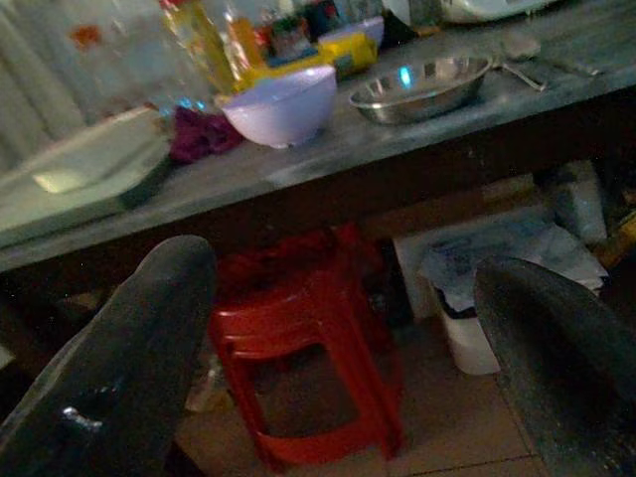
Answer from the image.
Range to the red stool seen at (x=308, y=339) in meters? Roughly is fine. Digits only.

0.70

i need the depth for the spot at pixel (x=41, y=238)
Measure in meters. Roughly is fine. Digits only.

0.48

The spot at pixel (x=599, y=446): less than 0.04 meters from camera? Yes or no?

No

distance camera the spot at pixel (x=223, y=318)
Measure in meters. Roughly is fine. Digits only.

0.69

What is the distance between the camera and the spot at pixel (x=61, y=17) in meters? Roughly is fine. Digits only.

0.91

